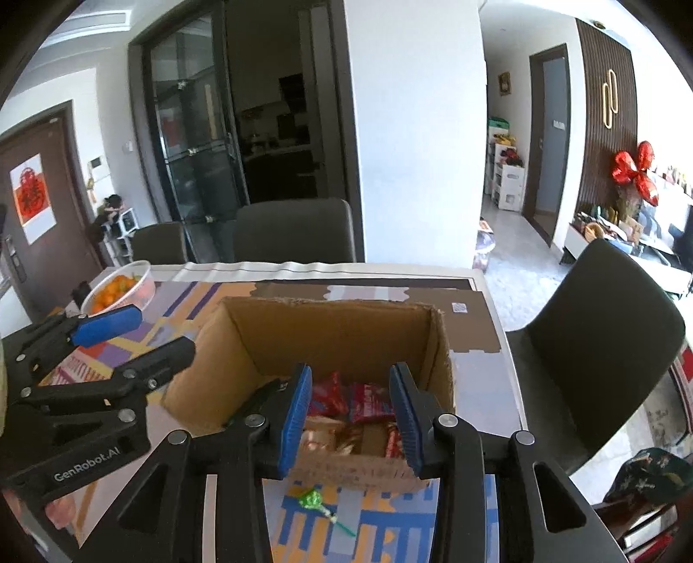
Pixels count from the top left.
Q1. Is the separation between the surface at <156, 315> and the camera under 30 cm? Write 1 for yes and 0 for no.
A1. 0

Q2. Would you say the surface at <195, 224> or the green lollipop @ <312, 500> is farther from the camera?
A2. The surface at <195, 224>.

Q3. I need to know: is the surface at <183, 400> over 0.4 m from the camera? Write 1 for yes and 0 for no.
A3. 0

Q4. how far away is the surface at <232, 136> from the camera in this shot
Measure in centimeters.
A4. Approx. 122.9 cm.

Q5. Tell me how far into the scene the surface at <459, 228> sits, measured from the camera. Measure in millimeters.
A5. Approx. 1244 mm.

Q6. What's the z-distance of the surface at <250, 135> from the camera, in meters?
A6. Approx. 3.009 m.

